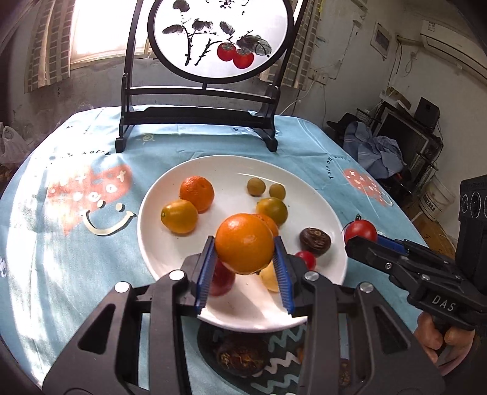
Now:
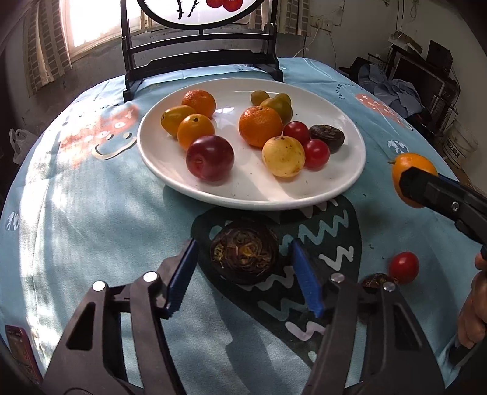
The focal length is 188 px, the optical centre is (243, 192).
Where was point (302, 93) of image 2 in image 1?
[296, 182]
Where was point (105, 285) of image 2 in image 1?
on the gripper
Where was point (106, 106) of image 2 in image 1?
[97, 151]
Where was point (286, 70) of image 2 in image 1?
[279, 134]
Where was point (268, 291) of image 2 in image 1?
[258, 377]
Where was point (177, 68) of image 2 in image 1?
[173, 121]
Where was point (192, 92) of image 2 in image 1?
[192, 181]
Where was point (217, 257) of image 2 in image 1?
[224, 361]
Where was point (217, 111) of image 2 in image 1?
[213, 197]
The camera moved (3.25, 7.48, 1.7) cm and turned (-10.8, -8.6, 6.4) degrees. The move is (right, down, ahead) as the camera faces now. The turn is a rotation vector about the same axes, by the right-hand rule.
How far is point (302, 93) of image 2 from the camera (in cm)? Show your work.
Same point in image 1: (296, 182)
Lens distortion: too large to triangulate
Estimated depth: about 25.8 cm
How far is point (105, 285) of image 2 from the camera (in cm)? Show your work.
Same point in image 1: it moves with the camera, so can't triangulate
Estimated depth: about 5.9 cm
